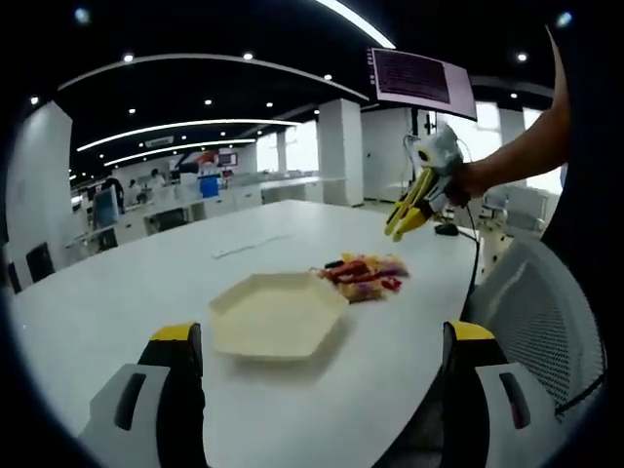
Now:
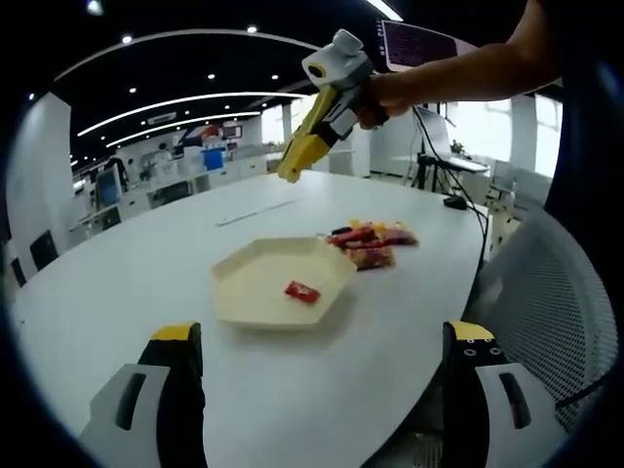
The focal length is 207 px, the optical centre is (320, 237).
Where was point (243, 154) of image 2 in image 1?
[238, 182]
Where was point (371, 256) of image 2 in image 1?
[363, 290]
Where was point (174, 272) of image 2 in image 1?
[173, 302]
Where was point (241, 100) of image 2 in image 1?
[237, 127]
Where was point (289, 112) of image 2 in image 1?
[283, 140]
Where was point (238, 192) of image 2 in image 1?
[234, 223]
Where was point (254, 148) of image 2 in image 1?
[250, 176]
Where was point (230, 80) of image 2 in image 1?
[226, 106]
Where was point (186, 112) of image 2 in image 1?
[183, 137]
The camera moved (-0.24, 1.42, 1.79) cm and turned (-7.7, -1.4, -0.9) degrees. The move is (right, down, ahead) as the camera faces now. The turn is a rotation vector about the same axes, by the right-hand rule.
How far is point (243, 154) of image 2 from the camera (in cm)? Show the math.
Same point in image 1: (238, 182)
Lens distortion: too large to triangulate
Depth ≈ 386.9 cm
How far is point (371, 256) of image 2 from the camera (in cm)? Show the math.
Same point in image 1: (363, 290)
Lens distortion: small
Corrected for the turn = (363, 290) rotated by (7.7, 1.4, 0.9) degrees = (367, 262)
Shift in y = 262 - 256 = 6 px, too small to triangulate
Depth ≈ 33.5 cm
